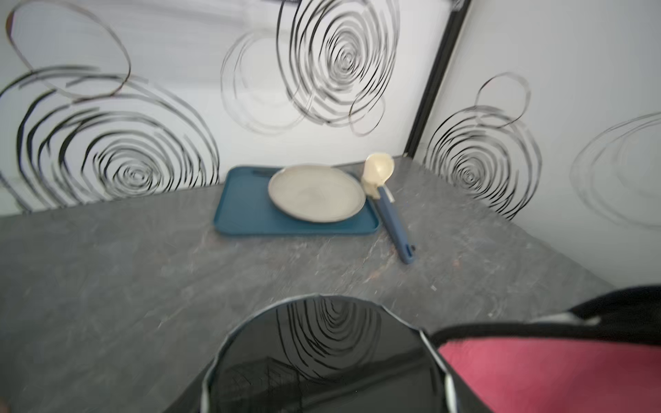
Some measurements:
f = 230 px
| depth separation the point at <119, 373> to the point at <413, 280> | 14 centimetres |
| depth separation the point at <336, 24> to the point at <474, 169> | 17 centimetres |
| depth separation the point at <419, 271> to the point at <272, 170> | 17 centimetres |
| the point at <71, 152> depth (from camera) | 39 centimetres |
